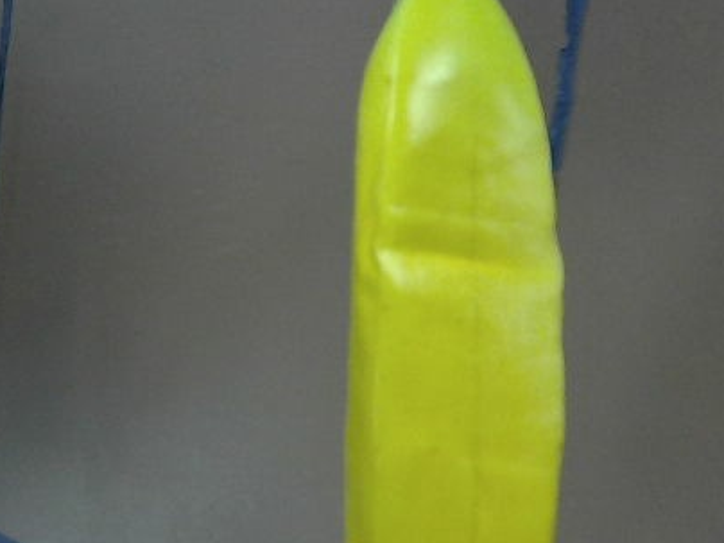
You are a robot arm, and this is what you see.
Seen from the camera, which is farther off, the surface at (601, 219) or the surface at (380, 461)? The surface at (601, 219).
From the camera's point of view, is the surface at (658, 425) or the surface at (465, 425) farther away? The surface at (658, 425).
10 inches: is the surface at (445, 293) farther than that from the camera? Yes or no? No.
quick q: the surface at (448, 6) farther from cam than the surface at (60, 298)? Yes or no? No.
